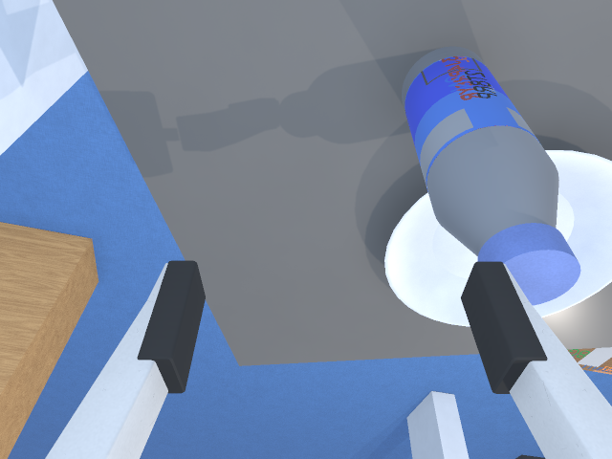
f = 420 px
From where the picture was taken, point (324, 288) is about 39 centimetres away.
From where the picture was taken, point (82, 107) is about 102 centimetres away.
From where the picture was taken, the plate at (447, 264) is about 36 centimetres away.
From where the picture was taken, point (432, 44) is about 24 centimetres away.
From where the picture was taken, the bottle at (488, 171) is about 16 centimetres away.
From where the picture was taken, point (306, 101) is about 27 centimetres away.
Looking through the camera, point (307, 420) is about 216 centimetres away.
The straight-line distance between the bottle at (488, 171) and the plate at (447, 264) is 21 centimetres.
